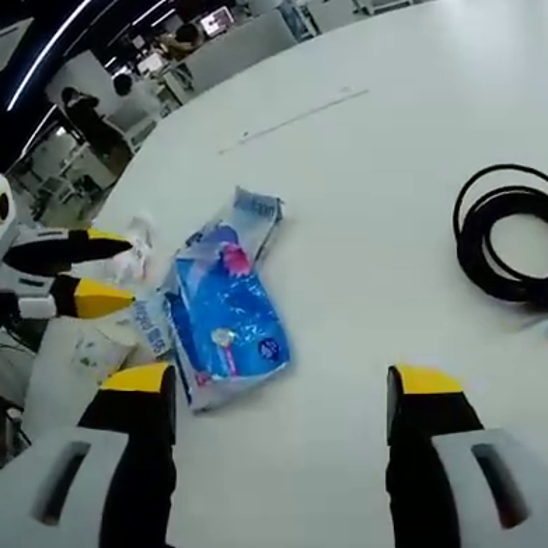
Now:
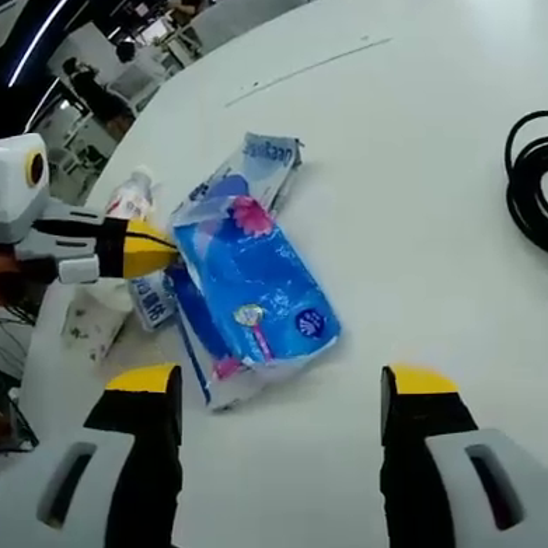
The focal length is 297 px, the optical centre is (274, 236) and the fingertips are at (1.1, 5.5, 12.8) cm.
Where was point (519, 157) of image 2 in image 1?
[473, 208]
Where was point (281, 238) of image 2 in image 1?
[256, 280]
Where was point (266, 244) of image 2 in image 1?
[245, 283]
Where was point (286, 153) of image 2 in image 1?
[269, 210]
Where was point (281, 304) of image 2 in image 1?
[249, 331]
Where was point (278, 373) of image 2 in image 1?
[242, 386]
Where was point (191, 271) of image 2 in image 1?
[184, 297]
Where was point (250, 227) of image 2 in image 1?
[234, 269]
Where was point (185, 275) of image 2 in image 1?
[180, 300]
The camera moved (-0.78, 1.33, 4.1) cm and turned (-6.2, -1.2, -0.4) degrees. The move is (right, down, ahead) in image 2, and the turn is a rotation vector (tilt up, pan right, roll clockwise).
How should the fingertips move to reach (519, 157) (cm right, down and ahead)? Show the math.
Same point in image 1: (473, 208)
Lens distortion: too large to triangulate
Estimated depth ≈ 14.7 cm
Right of the camera ≈ 16.9 cm
Down from the camera ≈ -5.5 cm
Offset = (right, down, depth) - fingertips = (16.9, -5.5, 14.7) - (1.1, 5.5, 12.8) = (15.8, -11.0, 1.9) cm
Is that point where the fingertips would close? no
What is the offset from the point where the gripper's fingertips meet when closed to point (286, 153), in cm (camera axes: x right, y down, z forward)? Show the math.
Same point in image 1: (269, 210)
Lens distortion: too large to triangulate
Estimated depth ≈ 25.0 cm
Right of the camera ≈ 1.1 cm
Down from the camera ≈ -7.2 cm
Offset = (right, down, depth) - fingertips = (1.1, -7.2, 25.0) - (1.1, 5.5, 12.8) = (0.0, -12.7, 12.2) cm
Is that point where the fingertips would close? no
